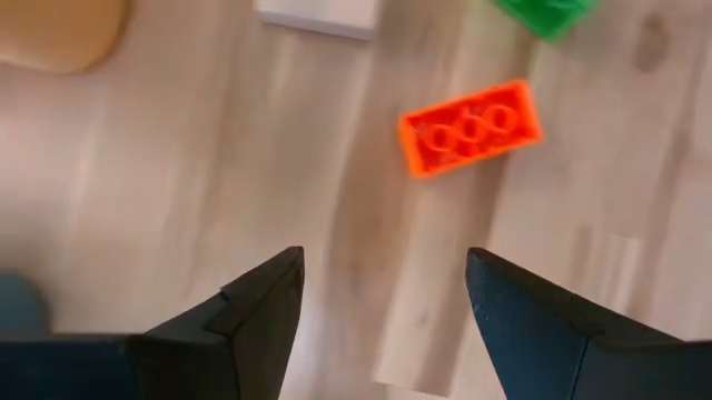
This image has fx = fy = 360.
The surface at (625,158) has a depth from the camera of 202 mm.
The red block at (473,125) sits 181 mm from the camera.
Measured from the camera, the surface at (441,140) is 181 mm away.
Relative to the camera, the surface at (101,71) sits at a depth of 192 mm.
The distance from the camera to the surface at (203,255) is 193 mm.
